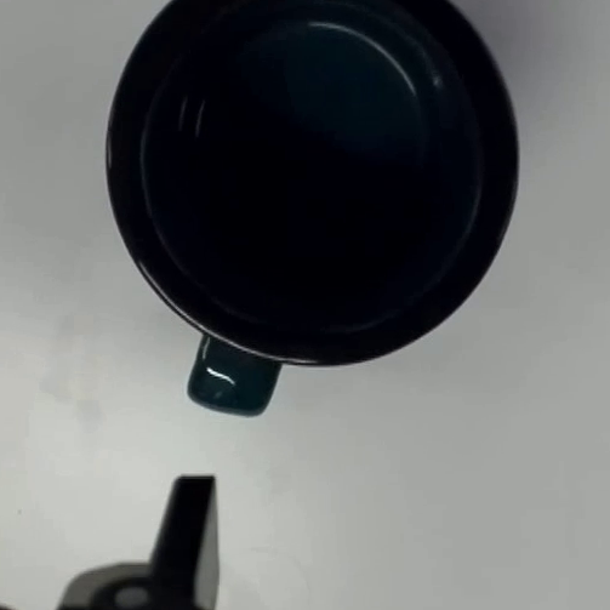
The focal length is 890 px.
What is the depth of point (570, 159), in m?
0.31
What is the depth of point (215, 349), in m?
0.24
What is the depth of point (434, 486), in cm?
35.7
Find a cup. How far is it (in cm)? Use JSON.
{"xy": [312, 154], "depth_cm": 25.1}
